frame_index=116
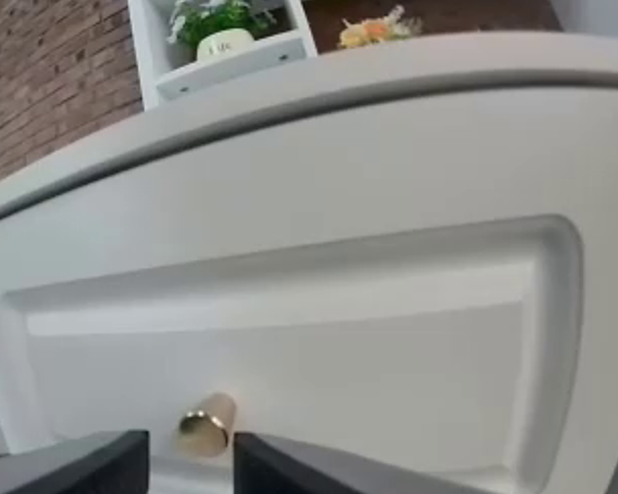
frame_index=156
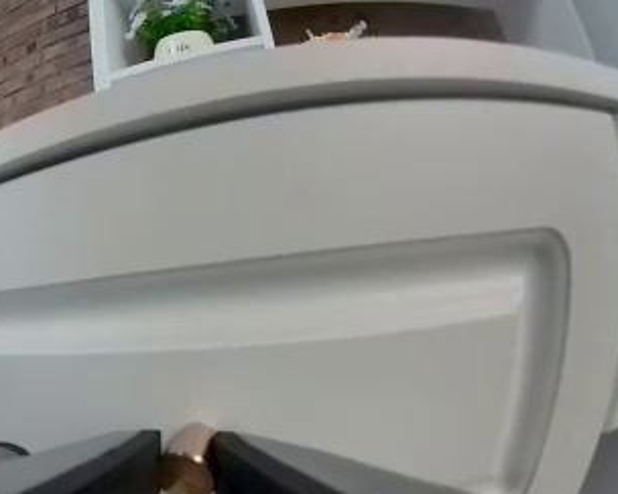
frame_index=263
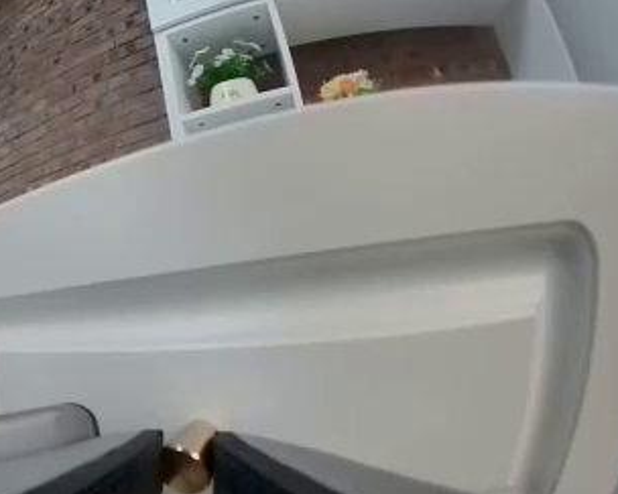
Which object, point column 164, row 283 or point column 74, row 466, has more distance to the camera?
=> point column 164, row 283
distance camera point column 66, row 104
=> roughly 90.1 cm
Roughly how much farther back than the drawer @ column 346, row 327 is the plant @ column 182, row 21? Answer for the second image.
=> roughly 34.9 cm
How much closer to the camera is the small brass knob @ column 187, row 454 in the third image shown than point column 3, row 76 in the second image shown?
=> 51.4 cm
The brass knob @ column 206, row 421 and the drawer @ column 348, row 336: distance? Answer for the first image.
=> roughly 6.5 cm
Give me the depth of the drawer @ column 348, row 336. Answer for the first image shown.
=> roughly 11.0 cm
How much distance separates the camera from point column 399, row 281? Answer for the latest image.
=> roughly 11.4 cm
